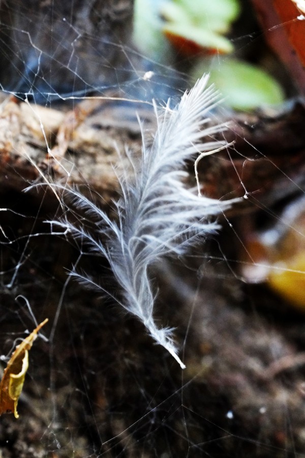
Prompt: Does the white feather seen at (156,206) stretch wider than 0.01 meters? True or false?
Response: True

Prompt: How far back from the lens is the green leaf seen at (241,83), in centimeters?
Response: Depth: 10.7 centimeters.

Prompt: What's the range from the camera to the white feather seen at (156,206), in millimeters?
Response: 88 millimeters or so.

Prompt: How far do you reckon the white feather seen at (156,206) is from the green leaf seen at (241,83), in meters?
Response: Looks like 0.034 meters.

